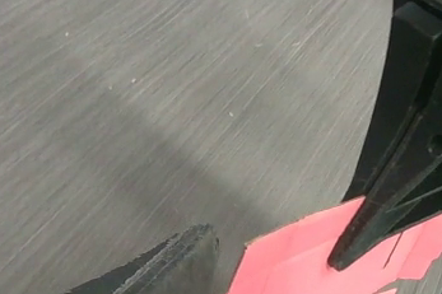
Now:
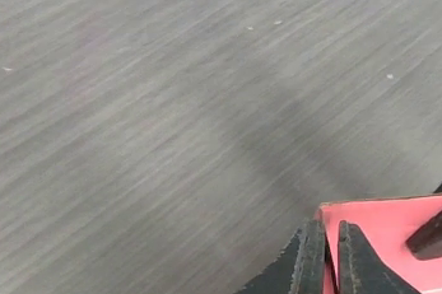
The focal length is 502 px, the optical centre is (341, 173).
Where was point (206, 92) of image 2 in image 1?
[84, 145]
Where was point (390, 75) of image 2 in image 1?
[231, 113]
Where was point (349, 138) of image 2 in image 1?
[209, 166]
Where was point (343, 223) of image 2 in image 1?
moved
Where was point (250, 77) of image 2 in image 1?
[119, 128]
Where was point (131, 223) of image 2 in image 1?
[41, 264]
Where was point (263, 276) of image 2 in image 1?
on the gripper
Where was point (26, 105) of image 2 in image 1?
out of view
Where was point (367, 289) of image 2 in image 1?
on the gripper
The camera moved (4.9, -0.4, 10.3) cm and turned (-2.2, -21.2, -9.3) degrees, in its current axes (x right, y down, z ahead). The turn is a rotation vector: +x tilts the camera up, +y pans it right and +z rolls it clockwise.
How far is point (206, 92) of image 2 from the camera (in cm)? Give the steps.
Same point in image 1: (84, 145)
Lens distortion: small
Without the rotation = (84, 145) rotated by (2.2, 21.2, 9.3) degrees = (296, 106)
Disparity in x = 296 - 206 = 90 px
Pixels from centre = 296 - 341 = -45 px
Depth = (focal length · move right - pixels from centre · move ahead) / disparity = (502 · 4.9 - (-45) · 10.3) / 90 = (2459.8 - (-463.5)) / 90 = 2923.3 / 90 = 32.5 cm
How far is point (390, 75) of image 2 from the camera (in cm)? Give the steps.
Same point in image 1: (231, 113)
Lens distortion: small
Without the rotation = (231, 113) rotated by (2.2, 21.2, 9.3) degrees = (431, 92)
Disparity in x = 431 - 390 = 41 px
Pixels from centre = 431 - 341 = 90 px
Depth = (focal length · move right - pixels from centre · move ahead) / disparity = (502 · 4.9 - 90 · 10.3) / 41 = (2459.8 - 927) / 41 = 1532.8 / 41 = 37.4 cm
